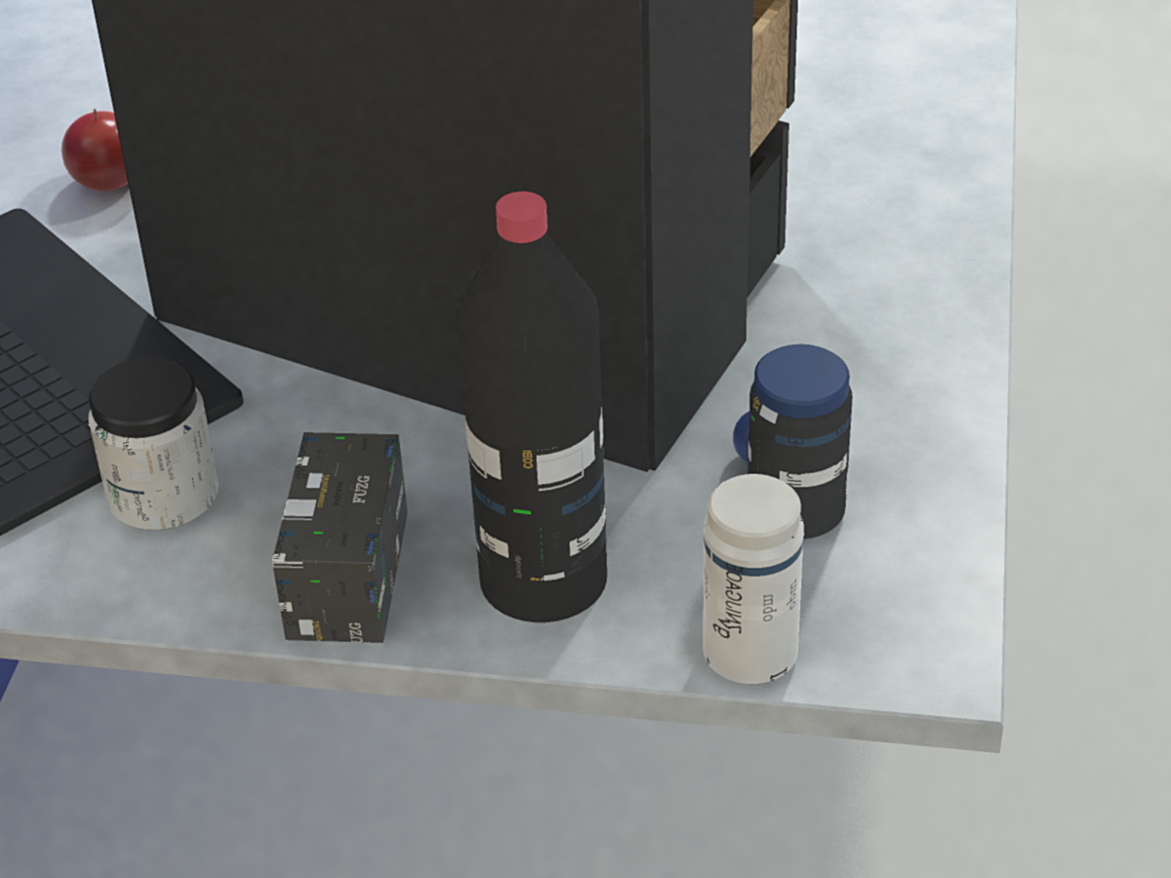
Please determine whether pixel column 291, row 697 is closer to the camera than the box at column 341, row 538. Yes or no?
No

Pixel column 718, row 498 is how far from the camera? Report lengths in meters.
1.40

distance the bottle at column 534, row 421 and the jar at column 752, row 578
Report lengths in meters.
0.17

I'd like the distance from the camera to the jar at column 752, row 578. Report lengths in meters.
1.40

